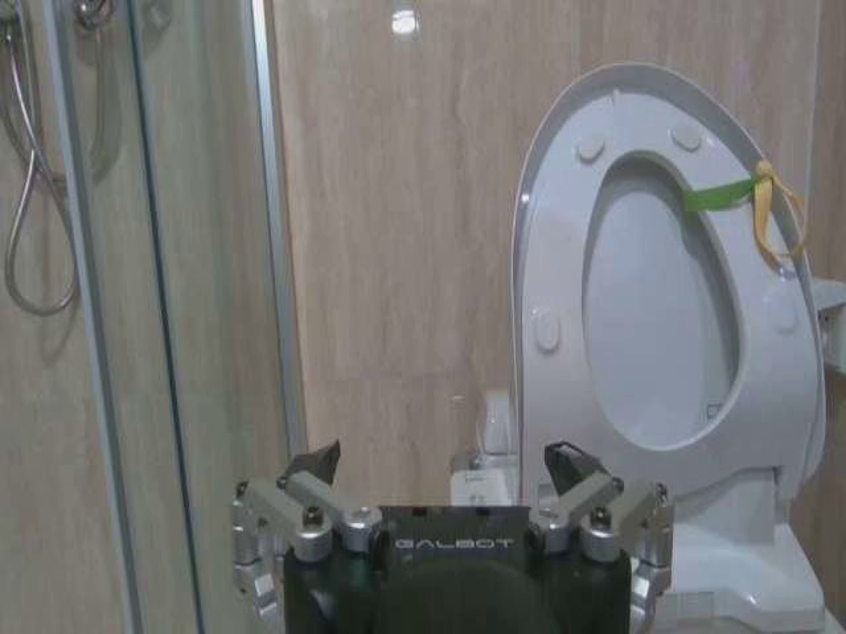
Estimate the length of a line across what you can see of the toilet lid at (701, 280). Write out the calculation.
True size ≈ 36.2 cm
Edges: (513, 284), (809, 279)
Size in pixels = sqrt((809 - 513)^2 + (284 - 279)^2) = 296 px
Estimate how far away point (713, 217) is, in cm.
55.0
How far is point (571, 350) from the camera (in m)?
0.54
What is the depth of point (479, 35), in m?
0.82
